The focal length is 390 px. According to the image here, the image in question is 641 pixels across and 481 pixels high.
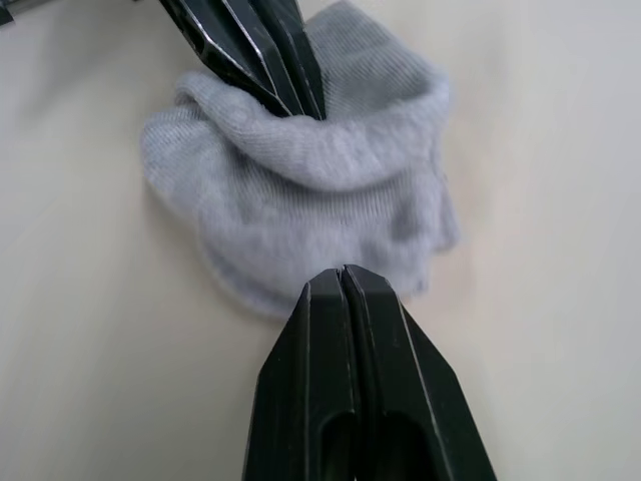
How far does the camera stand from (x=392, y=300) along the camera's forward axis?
0.238 feet

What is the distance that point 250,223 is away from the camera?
4.07 inches

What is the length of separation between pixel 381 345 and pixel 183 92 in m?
0.098

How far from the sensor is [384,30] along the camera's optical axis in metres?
0.122

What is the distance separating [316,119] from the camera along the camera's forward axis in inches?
4.49

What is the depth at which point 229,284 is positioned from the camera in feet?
0.345

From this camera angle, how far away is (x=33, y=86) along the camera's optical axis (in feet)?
0.532

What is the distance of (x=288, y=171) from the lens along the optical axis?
105 mm

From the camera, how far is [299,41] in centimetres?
11.6

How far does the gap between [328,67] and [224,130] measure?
0.128ft

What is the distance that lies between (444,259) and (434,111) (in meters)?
0.040

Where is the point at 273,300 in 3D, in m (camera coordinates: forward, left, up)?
(0.102, 0.012, -0.016)

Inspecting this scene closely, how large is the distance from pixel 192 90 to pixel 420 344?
95mm

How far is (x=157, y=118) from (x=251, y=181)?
39mm

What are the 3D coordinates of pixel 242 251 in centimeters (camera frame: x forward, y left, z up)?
(10.1, 2.0, -0.3)

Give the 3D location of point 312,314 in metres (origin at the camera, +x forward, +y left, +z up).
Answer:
(0.069, 0.001, -0.013)

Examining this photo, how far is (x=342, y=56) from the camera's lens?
12.2 centimetres

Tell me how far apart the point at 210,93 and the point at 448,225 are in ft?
0.253
